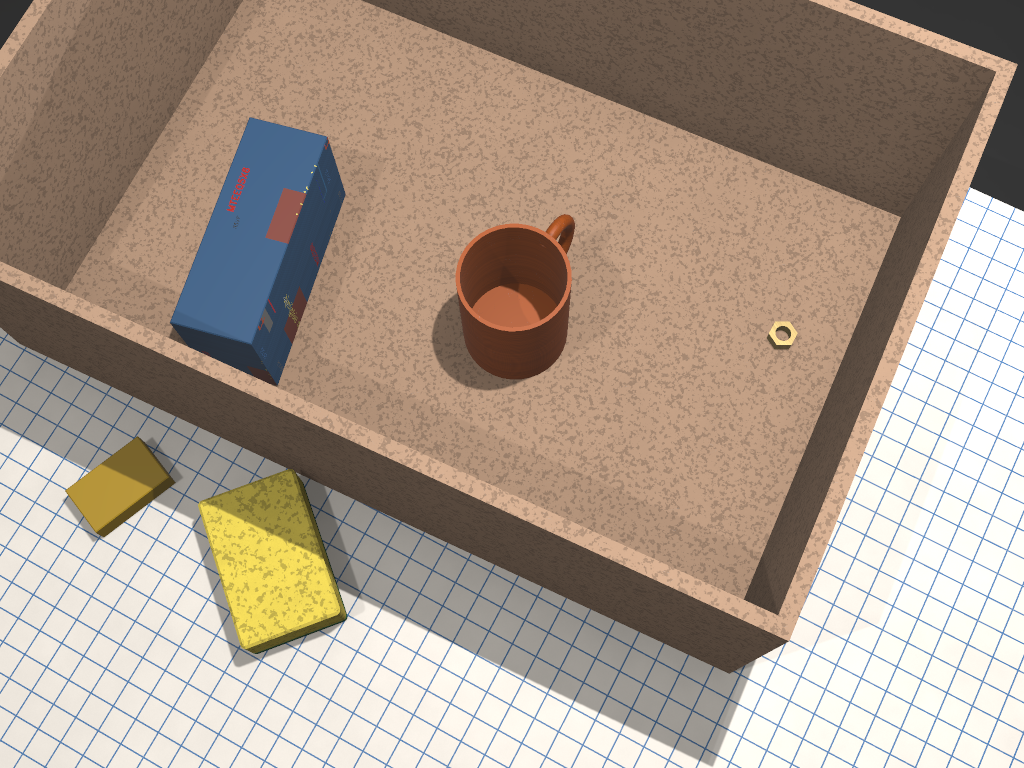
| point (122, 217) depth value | 40.1 inches |
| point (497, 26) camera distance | 40.1 inches |
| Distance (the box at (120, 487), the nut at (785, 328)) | 20.4 inches |
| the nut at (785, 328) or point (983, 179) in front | the nut at (785, 328) |
